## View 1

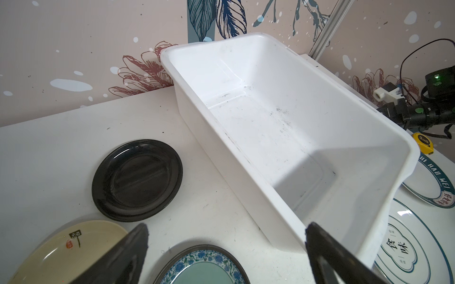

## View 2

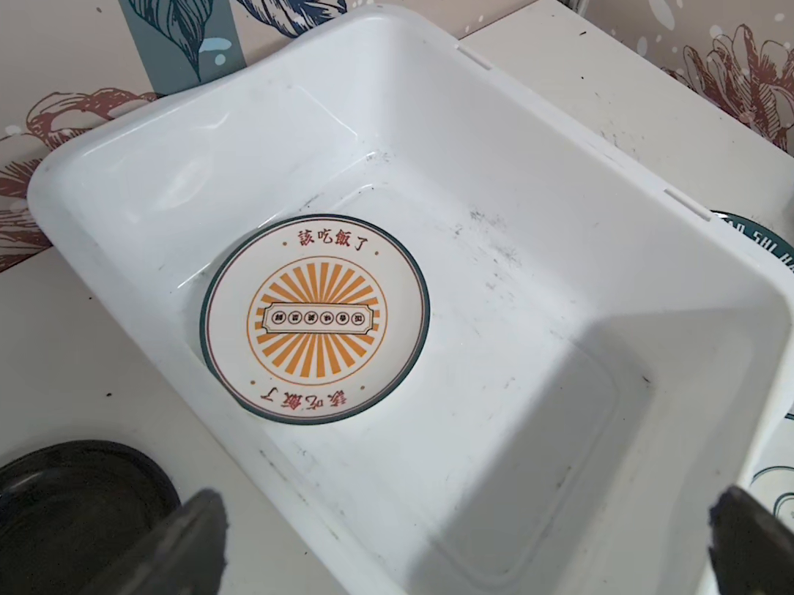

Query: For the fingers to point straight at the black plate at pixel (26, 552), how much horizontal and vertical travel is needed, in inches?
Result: Adjust 10.4 in left and 8.3 in down.
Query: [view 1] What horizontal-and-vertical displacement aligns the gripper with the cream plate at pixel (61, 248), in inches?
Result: Roughly 9.3 in left and 5.9 in down.
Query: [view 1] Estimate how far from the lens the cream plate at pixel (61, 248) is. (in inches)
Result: 9.1 in from the camera.
